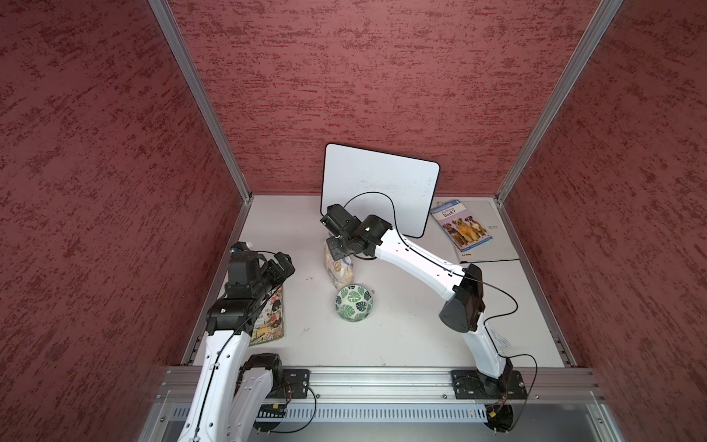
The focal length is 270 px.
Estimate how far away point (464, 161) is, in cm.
112.7
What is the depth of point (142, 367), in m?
0.677
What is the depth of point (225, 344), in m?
0.465
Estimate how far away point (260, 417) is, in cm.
73.3
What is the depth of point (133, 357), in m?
0.655
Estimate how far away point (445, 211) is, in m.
1.139
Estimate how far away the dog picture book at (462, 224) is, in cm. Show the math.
True size ≈ 21.4 cm
Edges: (446, 204), (477, 245)
Size in the image = √((477 − 446)² + (245 − 204)²) = 51 px
Depth = focal length × true size ÷ size in the image = 270 × 21.4 ÷ 51 = 113.3 cm
